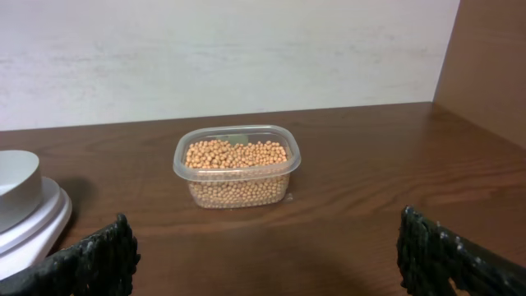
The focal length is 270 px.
Compared with panning left, does panning the camera right carry more or less chance of the white scale at (28, 239) blocking the middle of the view?
less
After a pan to centre the bowl at (20, 178) that stops halfway, on which side of centre does the bowl at (20, 178) remain, right or left?
left
